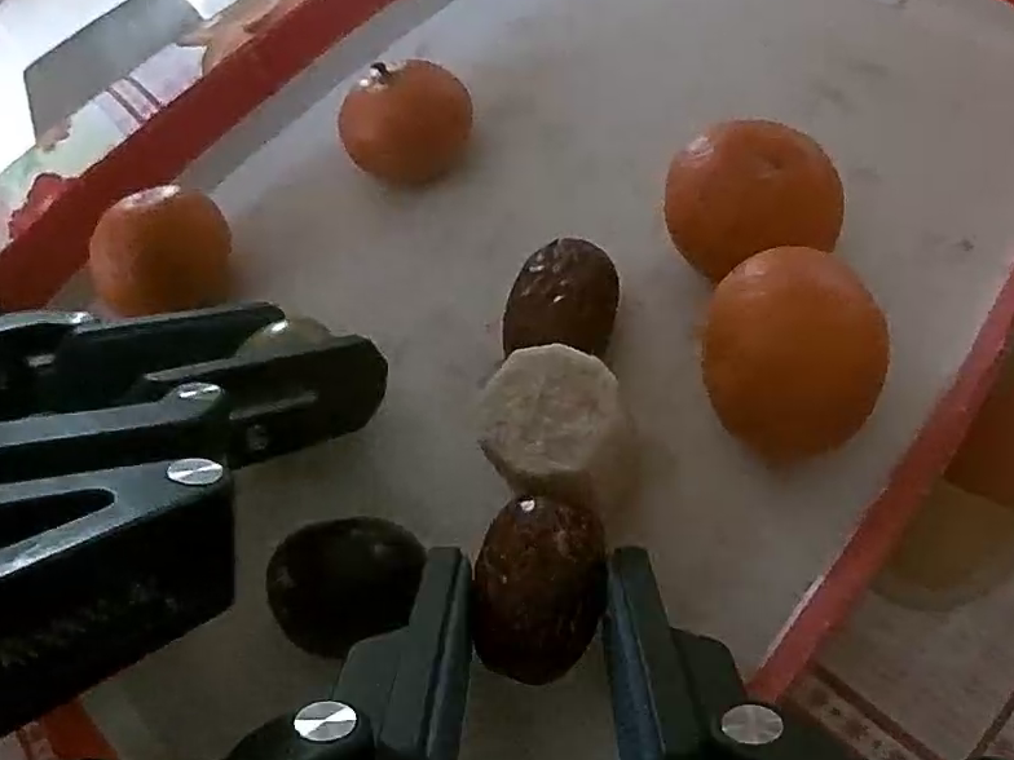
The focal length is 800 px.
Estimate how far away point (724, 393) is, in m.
0.129
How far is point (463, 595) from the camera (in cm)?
10.8
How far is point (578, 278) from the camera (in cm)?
15.1
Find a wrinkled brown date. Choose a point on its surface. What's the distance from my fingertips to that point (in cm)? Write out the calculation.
Where the fingertips would meet: pixel (533, 585), depth ≈ 12.9 cm
Wrinkled brown date: pixel (536, 615), depth ≈ 11.1 cm
Forward = object depth - fingertip depth = 11.1 - 12.9 = -1.8 cm
Right of the fingertips ≈ 0.0 cm
Down from the fingertips ≈ -0.1 cm
Total distance = sqrt(forward^2 + right^2 + down^2) = sqrt((-1.8)^2 + 0.0^2 + (-0.1)^2) = 1.8 cm
